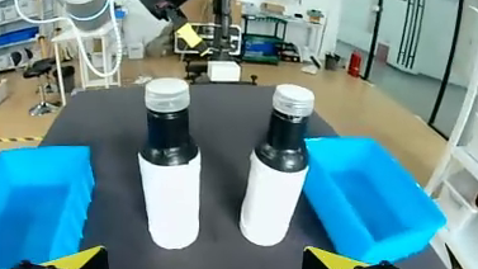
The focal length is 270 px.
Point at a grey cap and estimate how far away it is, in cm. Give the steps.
Location: (165, 93)
Opposite edges: (145, 95), (189, 95)
Size in pixels = 189 - 145 = 44 px
Physical size ≈ 3.8 cm
Depth = focal length * physical size / size in pixels = 270 * 3.8 / 44 = 23.3 cm
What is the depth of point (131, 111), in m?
0.618
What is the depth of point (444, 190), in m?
1.122
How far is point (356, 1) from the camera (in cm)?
369.8
